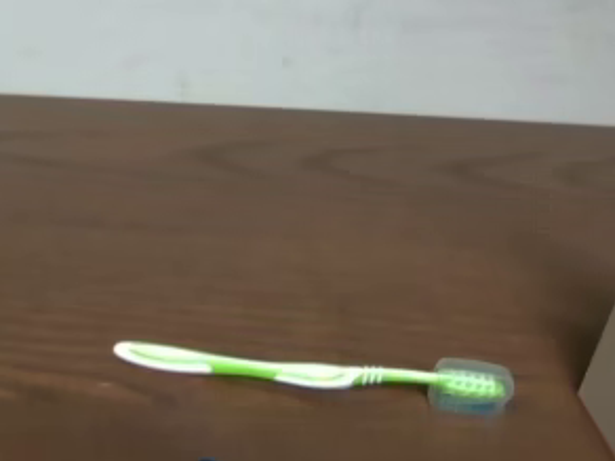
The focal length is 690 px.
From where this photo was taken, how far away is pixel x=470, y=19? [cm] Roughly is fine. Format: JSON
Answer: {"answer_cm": 58}
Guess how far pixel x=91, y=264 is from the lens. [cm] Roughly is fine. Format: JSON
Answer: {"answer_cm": 40}
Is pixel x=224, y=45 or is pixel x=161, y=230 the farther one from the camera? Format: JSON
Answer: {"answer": "pixel x=224, y=45"}
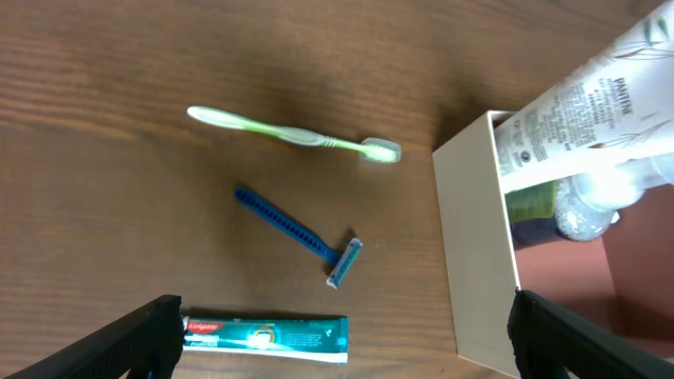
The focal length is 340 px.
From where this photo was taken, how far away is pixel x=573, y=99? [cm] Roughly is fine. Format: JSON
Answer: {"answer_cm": 20}
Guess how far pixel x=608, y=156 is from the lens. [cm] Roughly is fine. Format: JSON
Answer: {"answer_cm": 19}
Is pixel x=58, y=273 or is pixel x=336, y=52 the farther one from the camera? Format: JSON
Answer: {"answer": "pixel x=336, y=52"}
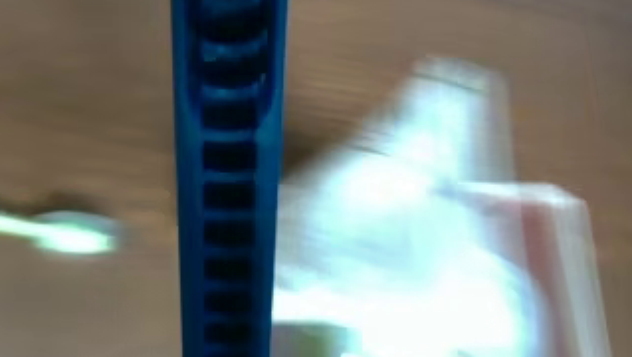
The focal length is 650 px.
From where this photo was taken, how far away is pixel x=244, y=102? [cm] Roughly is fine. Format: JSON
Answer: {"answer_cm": 6}
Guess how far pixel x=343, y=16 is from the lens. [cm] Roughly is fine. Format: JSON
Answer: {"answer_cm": 45}
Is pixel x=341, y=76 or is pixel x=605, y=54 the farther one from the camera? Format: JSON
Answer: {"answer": "pixel x=605, y=54"}
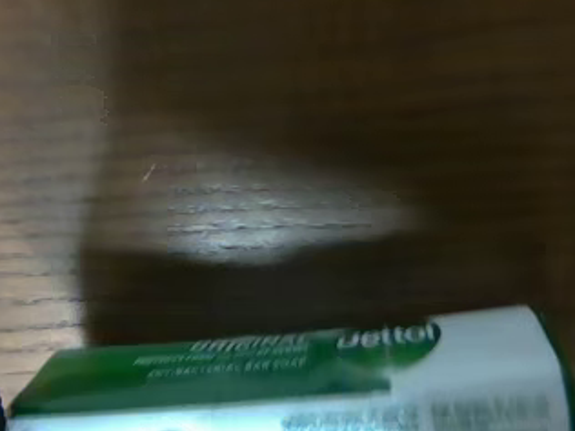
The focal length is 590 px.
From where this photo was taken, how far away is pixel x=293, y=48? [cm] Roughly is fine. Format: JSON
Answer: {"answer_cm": 9}
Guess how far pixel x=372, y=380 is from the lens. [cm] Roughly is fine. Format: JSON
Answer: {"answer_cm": 8}
